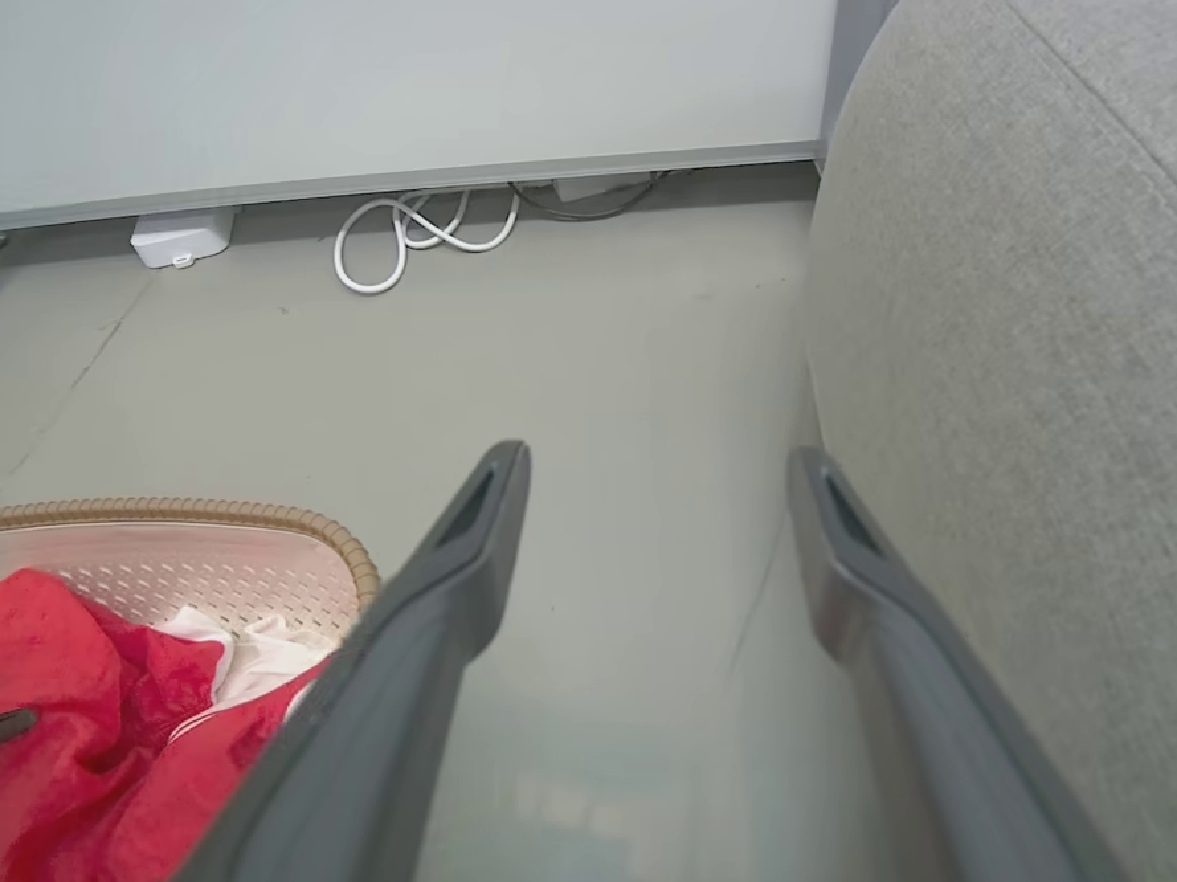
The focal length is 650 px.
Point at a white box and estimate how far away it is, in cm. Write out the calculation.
Location: (180, 239)
Endpoints: (132, 244), (230, 233)
Apparent span = √((230 - 132)² + (244 - 233)²) = 99 px
Actual span ≈ 10.0 cm
Depth = focal length × actual span / apparent span = 650 × 10.0 / 99 = 65.7 cm
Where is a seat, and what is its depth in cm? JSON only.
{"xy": [1145, 358], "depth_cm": 13.9}
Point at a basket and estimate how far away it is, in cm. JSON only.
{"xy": [151, 517], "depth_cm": 32.0}
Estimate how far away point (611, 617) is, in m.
0.439
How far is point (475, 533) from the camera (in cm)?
8.6
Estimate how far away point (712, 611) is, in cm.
43.8
